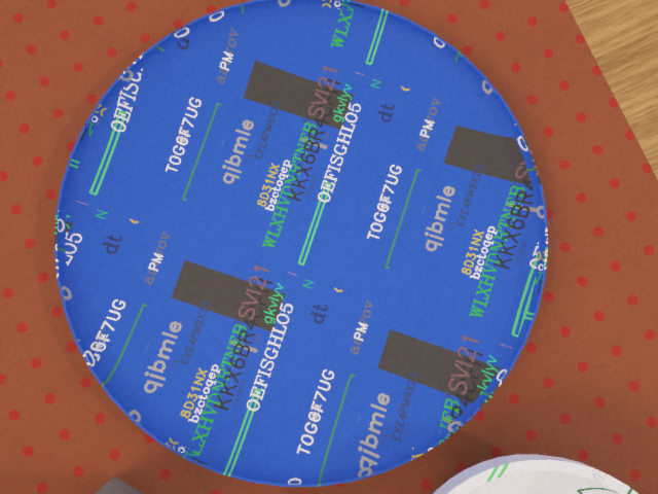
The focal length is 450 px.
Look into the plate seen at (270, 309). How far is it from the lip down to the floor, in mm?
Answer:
17 mm
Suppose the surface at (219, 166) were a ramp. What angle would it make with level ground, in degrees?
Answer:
0 degrees
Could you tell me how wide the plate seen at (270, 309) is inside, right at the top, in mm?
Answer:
273 mm
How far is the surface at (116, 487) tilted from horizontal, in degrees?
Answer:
90 degrees
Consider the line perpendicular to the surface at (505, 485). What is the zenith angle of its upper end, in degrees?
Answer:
41 degrees
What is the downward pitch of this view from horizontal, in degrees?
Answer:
86 degrees
